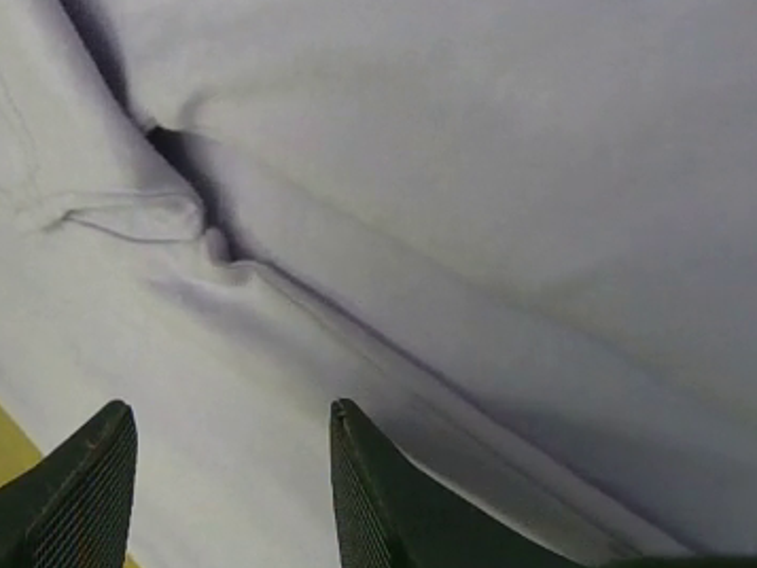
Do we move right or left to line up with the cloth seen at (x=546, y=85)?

Right.

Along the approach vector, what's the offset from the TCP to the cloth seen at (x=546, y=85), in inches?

About 0.9in.

